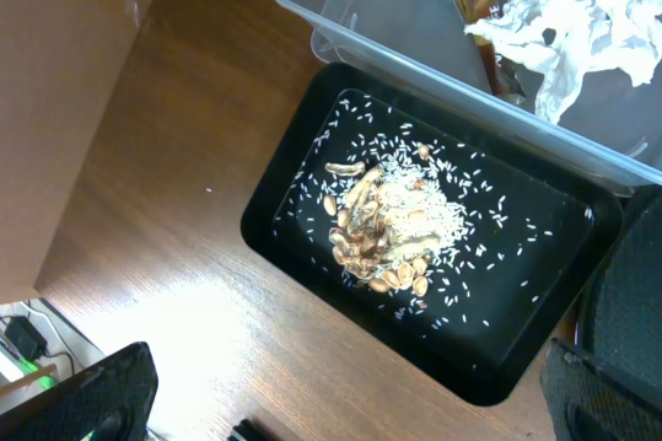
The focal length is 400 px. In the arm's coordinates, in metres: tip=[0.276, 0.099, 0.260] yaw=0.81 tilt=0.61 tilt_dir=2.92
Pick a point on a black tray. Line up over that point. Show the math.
Black tray: pixel (475, 354)
Where the gripper would land: (454, 276)
Error right in the picture ≈ 0.017 m
Error up in the picture ≈ -0.066 m
Picture right, in the arm's axes = (cos(yaw), sin(yaw)) = (cos(0.81), sin(0.81)) = (0.689, 0.724)
Picture up, in the arm's axes = (-sin(yaw), cos(yaw)) = (-0.724, 0.689)
Move = error right × picture right + error up × picture up = 0.017 × (0.689, 0.724) + (-0.066) × (-0.724, 0.689) = (0.059, -0.033) m
Target = tip + move = (0.276, 0.099) + (0.059, -0.033) = (0.335, 0.066) m
Length of the move = √(0.059² + (-0.033)²) = 0.068 m
Already lined up (within 0.02 m)? 0.068 ≥ 0.02, so no
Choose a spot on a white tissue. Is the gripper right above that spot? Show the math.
White tissue: pixel (609, 30)
Where the gripper would land: (454, 276)
Error right in the picture ≈ 0.112 m
Error up in the picture ≈ 0.180 m
Picture right, in the arm's axes = (cos(yaw), sin(yaw)) = (cos(0.81), sin(0.81)) = (0.689, 0.724)
Picture up, in the arm's axes = (-sin(yaw), cos(yaw)) = (-0.724, 0.689)
Move = error right × picture right + error up × picture up = 0.112 × (0.689, 0.724) + 0.180 × (-0.724, 0.689) = (-0.053, 0.205) m
Target = tip + move = (0.276, 0.099) + (-0.053, 0.205) = (0.223, 0.304) m
Length of the move = √((-0.053)² + 0.205²) = 0.212 m
Lined up (within 0.02 m)? 0.212 ≥ 0.02, so no
